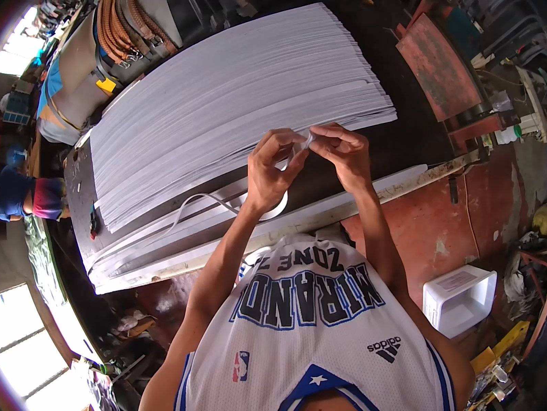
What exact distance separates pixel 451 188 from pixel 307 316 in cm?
74.9

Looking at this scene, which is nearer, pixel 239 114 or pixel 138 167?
pixel 239 114

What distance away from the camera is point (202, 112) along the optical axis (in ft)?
1.790

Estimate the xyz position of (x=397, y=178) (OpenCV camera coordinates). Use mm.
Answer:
(338, -74, 502)

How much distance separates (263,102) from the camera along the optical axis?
518mm

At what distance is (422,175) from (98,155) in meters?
1.151

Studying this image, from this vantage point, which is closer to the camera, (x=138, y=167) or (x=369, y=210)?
(x=369, y=210)

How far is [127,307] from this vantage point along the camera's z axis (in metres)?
1.435

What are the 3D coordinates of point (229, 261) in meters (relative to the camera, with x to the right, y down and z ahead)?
(-0.076, 0.096, 0.347)

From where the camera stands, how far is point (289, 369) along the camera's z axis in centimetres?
17.2

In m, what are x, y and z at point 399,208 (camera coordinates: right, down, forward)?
(0.843, 0.018, 1.230)

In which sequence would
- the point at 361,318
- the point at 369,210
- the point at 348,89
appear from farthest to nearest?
the point at 348,89, the point at 369,210, the point at 361,318

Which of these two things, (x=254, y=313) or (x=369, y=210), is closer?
(x=254, y=313)

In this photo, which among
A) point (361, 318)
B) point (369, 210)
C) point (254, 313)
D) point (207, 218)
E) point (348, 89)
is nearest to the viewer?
point (361, 318)

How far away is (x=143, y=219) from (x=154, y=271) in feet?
0.602

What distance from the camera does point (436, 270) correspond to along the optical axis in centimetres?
119.1

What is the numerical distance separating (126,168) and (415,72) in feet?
3.353

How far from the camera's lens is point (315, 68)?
488mm

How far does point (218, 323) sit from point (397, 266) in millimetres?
332

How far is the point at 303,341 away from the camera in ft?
0.673

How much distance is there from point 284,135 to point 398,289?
1.116 feet

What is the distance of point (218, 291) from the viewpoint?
34.9 centimetres

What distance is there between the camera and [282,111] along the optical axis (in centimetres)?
51.5
